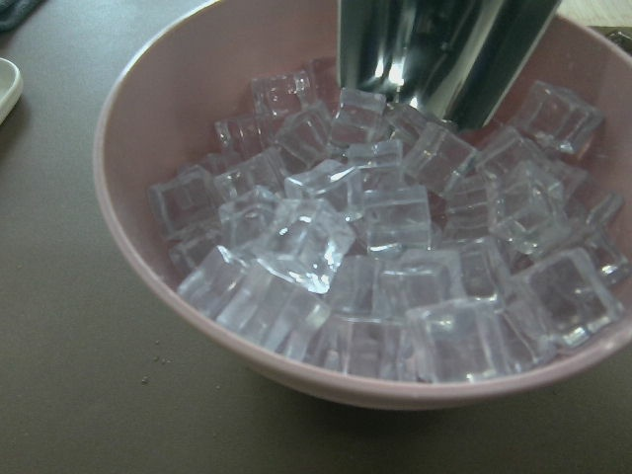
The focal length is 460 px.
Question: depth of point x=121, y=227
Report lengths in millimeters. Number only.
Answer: 132

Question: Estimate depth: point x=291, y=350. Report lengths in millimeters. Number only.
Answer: 132

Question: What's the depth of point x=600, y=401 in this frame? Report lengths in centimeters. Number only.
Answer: 20.1

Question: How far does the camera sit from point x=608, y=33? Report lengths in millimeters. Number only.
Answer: 347

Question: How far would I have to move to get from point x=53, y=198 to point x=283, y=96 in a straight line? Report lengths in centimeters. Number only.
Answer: 15.0

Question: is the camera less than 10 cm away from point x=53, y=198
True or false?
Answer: False

